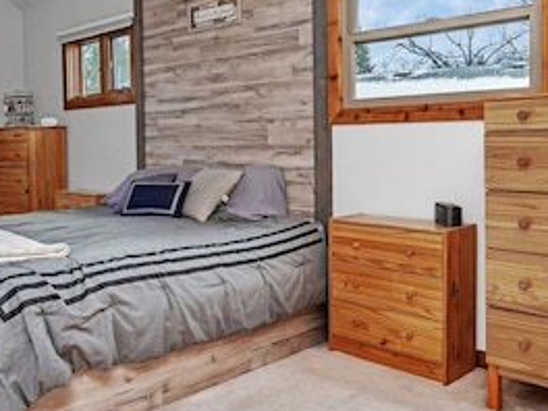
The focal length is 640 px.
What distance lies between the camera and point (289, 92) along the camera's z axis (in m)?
3.90

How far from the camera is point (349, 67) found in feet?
11.9

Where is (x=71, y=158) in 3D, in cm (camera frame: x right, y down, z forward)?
(-185, -43, 564)

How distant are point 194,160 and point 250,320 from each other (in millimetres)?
1811

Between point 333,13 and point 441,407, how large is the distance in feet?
6.98

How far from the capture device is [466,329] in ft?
10.3

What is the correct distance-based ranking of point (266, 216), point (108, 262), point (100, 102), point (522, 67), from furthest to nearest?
point (100, 102)
point (266, 216)
point (522, 67)
point (108, 262)

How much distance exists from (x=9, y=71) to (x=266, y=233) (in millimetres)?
3945

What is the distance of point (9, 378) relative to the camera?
2075mm

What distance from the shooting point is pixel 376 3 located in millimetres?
3521

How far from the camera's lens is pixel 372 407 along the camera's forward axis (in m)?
2.73

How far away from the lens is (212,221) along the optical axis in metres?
3.72

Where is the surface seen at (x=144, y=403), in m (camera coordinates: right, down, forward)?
(-0.53, 0.79, 2.60)

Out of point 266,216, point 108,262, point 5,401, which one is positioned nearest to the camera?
point 5,401

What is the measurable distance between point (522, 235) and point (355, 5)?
5.48ft

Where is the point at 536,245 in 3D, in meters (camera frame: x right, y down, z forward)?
(0.98, 0.14, 2.57)

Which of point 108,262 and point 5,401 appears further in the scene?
point 108,262

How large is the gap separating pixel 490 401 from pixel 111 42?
4.05 metres

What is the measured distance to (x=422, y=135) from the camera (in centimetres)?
336

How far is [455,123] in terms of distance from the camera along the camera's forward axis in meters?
3.22

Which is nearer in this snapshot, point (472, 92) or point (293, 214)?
point (472, 92)

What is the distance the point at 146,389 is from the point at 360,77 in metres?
2.05
